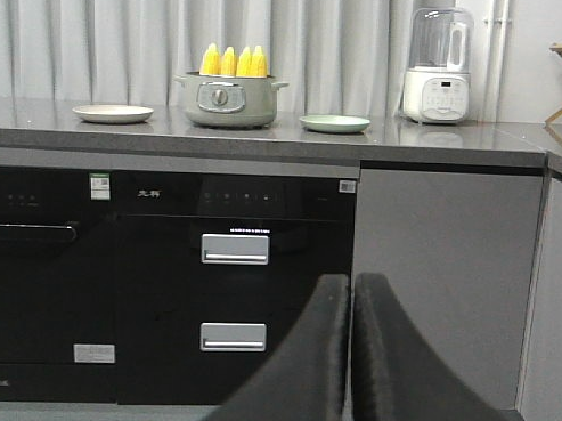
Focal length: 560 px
[request] What is the maximum extent of the white blender?
[reply] 0.36 m
[request] Range to the white blender?
[reply] 1.75 m
[request] please estimate depth for the white plate at (105, 113)
[reply] 1.42 m
[request] How much distance lies between the white plate at (105, 113) and the white blender at (437, 75), point to point?
[reply] 0.96 m
